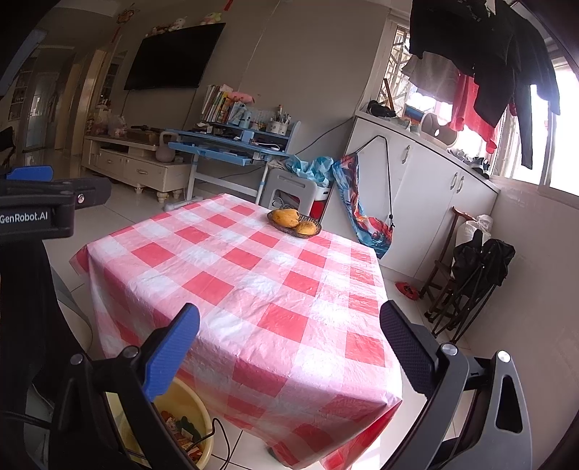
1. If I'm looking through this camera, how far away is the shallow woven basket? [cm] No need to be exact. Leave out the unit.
58
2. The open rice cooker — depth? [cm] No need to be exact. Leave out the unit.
no open rice cooker visible
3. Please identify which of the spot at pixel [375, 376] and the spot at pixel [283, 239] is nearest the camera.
spot at pixel [375, 376]
